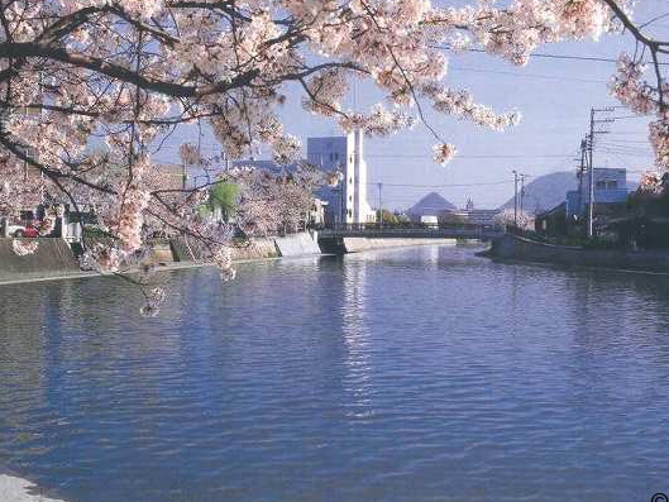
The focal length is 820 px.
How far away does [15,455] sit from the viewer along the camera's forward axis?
11273mm

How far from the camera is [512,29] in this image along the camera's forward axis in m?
7.06

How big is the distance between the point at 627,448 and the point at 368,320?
1609 cm

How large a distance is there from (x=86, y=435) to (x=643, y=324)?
20282 millimetres

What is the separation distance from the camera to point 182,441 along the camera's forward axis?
12.0m

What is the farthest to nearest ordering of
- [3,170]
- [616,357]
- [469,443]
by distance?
[616,357] > [469,443] > [3,170]

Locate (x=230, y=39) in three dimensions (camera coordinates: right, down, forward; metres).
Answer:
(-0.76, -1.56, 6.03)

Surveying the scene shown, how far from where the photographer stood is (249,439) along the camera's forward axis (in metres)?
12.1

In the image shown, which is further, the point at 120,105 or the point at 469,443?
the point at 469,443

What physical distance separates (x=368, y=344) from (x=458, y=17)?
15.5 meters

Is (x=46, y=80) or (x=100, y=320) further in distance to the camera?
(x=100, y=320)

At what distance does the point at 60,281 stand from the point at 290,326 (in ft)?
79.4

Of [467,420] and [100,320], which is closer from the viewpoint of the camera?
[467,420]

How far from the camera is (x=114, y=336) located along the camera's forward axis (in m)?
22.9

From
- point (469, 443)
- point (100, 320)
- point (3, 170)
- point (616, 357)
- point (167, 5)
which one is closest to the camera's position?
point (167, 5)

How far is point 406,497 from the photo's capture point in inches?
386

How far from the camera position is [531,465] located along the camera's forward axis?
11.0 m

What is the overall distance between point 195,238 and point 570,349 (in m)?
15.6

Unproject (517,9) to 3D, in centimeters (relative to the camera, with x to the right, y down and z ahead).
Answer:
(153, -202, 681)

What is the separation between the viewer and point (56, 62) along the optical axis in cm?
848

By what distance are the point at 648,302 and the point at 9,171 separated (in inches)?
1199

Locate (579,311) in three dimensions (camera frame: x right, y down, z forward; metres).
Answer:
(9.37, 2.32, 31.26)

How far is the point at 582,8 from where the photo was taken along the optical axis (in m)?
5.87
